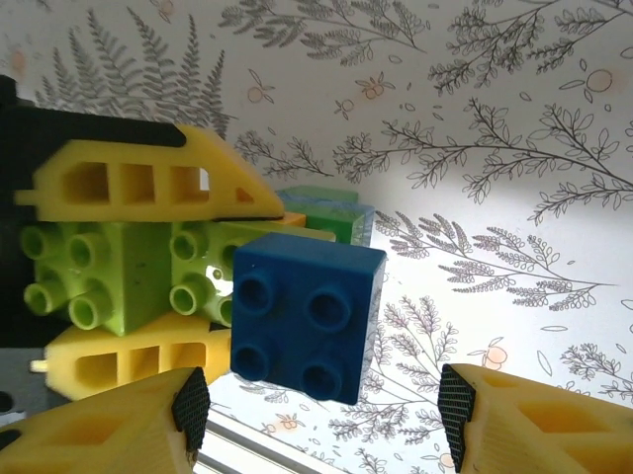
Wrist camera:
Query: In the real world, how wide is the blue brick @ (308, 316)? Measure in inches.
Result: 1.2 inches.
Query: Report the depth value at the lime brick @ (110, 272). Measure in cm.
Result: 10.1 centimeters.
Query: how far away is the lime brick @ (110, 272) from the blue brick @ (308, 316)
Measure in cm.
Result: 5.7 centimeters.
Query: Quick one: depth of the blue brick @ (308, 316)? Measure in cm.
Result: 8.0 centimeters.
